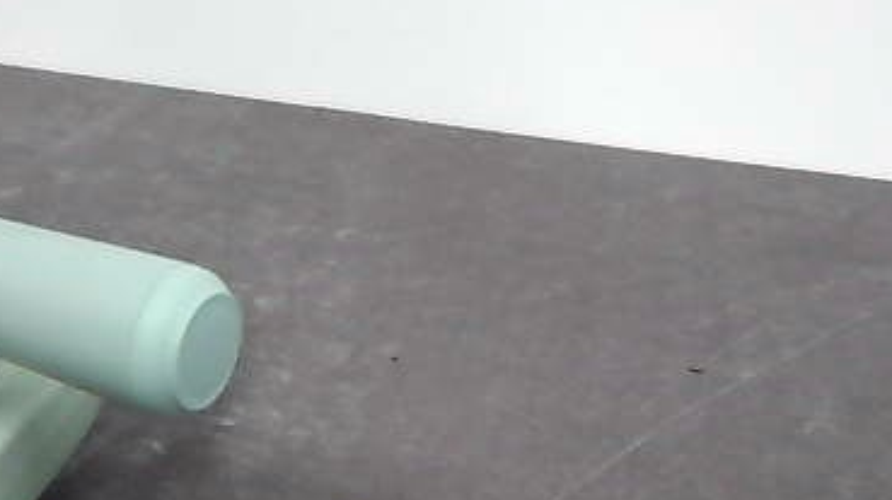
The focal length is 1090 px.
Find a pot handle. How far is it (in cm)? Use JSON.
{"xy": [134, 327], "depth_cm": 20.9}
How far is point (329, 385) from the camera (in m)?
0.422
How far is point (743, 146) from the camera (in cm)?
71.2
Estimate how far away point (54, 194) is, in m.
0.557
